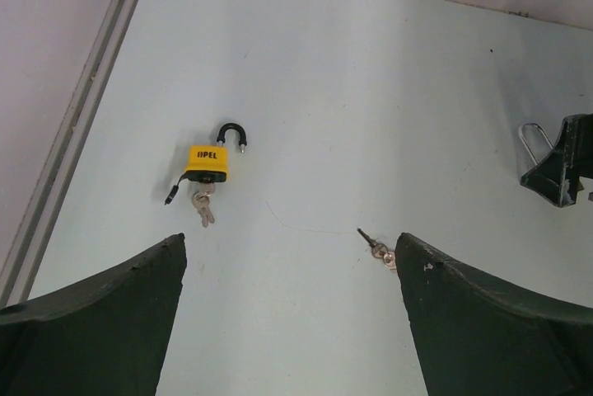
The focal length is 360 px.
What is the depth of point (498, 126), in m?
0.489
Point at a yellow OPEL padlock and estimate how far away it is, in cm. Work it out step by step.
Location: (207, 168)
Edges: (188, 155), (226, 179)
Span in the image = √((226 - 188)² + (179 - 155)²) = 45 px
Actual span ≈ 5.0 cm
Distance = focal length · actual span / span in the image = 360 · 5.0 / 45 = 40.0 cm
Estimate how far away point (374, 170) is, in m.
0.451
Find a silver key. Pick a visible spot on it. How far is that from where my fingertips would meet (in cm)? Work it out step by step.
Where the fingertips would meet: at (290, 244), depth ≈ 14.9 cm
Silver key: at (200, 200), depth ≈ 41.6 cm
Ahead = object depth - fingertip depth = 41.6 - 14.9 = 26.7 cm
Right of the fingertips ≈ -10.8 cm
Down from the fingertips ≈ -1.7 cm
Total distance = √(ahead² + right² + down²) = √(26.7² + (-10.8)² + (-1.7)²) = 28.9 cm
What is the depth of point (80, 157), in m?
0.418
